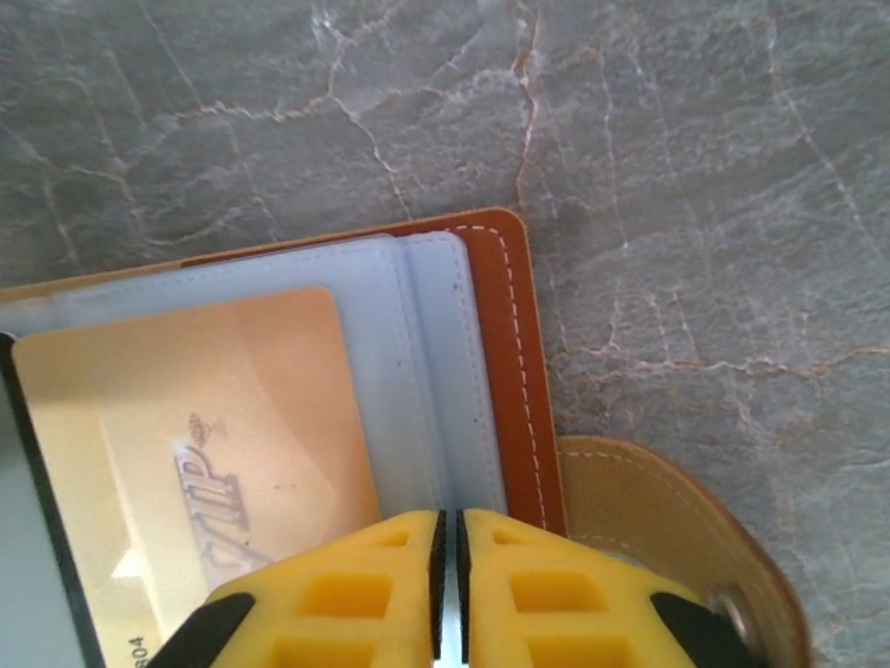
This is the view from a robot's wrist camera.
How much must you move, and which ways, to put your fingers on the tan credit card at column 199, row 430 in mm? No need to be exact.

From the current fingertip position, the tan credit card is reached by moving 41 millimeters to the left, 19 millimeters up and 4 millimeters forward.

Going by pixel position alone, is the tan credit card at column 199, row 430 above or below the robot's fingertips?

The tan credit card at column 199, row 430 appears above the robot's fingertips in the frame.

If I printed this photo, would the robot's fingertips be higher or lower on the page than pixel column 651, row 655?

The robot's fingertips are higher in the photo.

